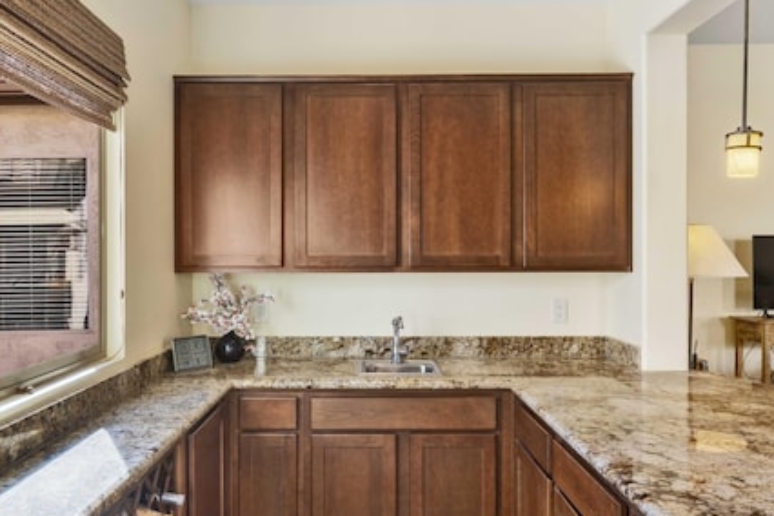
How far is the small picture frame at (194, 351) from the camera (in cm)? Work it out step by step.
Edge pixels: (171, 354), (213, 354)
Real size ≈ 19.5 cm
Apparent size = 213 - 171 = 42 px
Focal length ≈ 620 px
Depth = focal length × real size / apparent size = 620 × 19.5 / 42 = 287.9 cm
